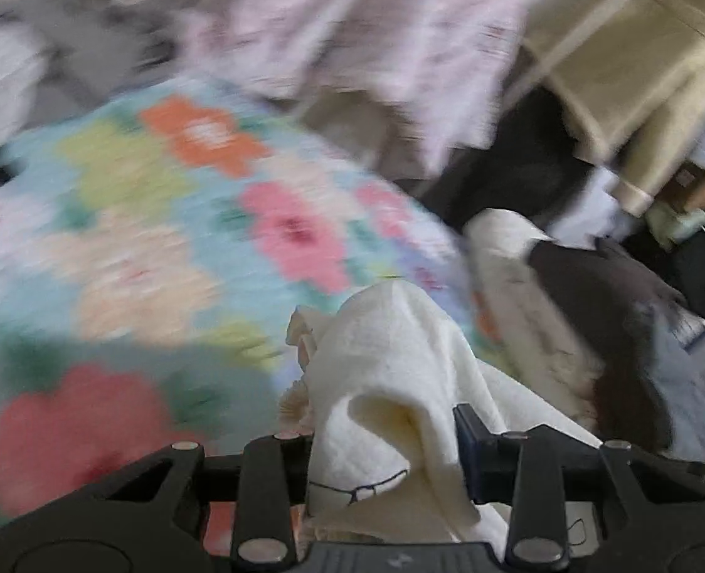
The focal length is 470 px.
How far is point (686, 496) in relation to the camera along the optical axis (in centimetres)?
6.4

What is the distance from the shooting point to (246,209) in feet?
1.646

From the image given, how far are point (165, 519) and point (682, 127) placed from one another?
129.4 cm

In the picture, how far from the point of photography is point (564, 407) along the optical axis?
0.589 m

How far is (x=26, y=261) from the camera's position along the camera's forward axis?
0.916 ft

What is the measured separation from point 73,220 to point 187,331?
13.9 cm

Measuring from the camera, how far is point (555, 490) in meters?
0.071

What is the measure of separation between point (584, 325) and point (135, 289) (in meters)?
0.589

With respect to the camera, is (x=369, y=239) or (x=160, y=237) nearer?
(x=160, y=237)

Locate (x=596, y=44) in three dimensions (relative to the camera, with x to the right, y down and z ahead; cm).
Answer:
(64.2, -67.3, 103.3)

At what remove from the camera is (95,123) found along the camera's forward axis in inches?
16.82

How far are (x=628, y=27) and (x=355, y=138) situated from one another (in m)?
0.835

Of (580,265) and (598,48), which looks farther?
(598,48)

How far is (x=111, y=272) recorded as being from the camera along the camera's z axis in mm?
331

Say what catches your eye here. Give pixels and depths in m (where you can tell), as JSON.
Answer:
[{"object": "floral quilt", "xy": [127, 244], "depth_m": 0.360}, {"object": "garment", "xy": [392, 358]}]

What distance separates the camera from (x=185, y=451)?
92mm

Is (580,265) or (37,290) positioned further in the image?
(580,265)

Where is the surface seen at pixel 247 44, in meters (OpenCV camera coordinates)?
(-0.178, -0.394, 0.684)
